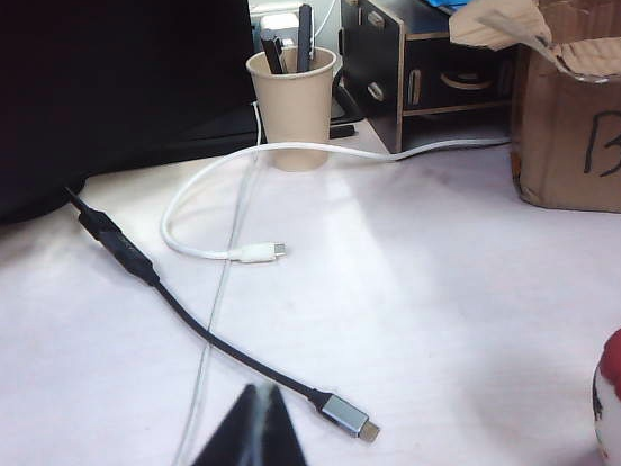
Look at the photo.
The approach depth from the fingertips to the box at x=588, y=110 is about 26.4cm.
The arm's lateral step to align the jaws with the box at x=588, y=110 is 19.0cm to the right.
